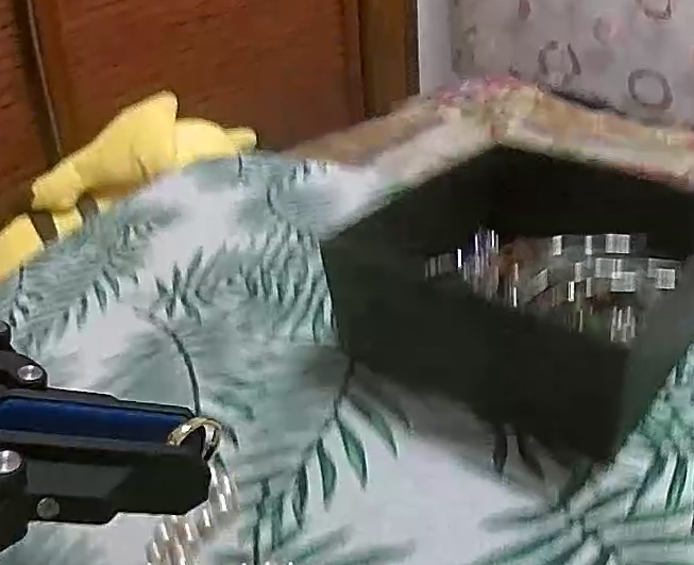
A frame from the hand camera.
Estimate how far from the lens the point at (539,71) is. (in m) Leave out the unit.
2.17

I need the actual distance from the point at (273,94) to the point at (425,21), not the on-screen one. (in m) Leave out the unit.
1.30

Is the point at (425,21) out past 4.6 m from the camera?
no

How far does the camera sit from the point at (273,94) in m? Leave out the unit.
1.30

